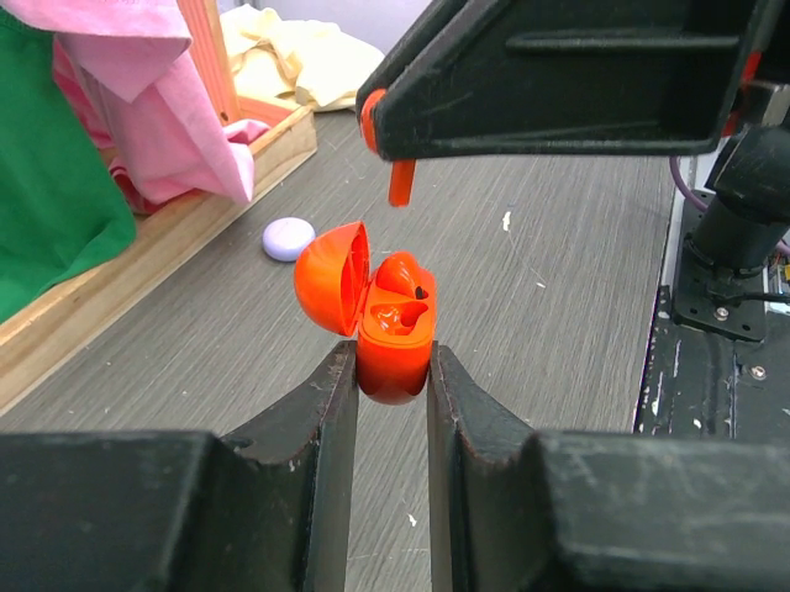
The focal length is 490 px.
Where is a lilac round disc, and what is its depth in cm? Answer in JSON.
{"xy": [286, 237], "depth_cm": 44.0}
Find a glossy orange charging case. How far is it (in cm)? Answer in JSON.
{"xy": [388, 305], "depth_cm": 13.6}
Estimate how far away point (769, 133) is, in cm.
34.6
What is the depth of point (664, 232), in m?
0.485
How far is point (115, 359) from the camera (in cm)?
37.2
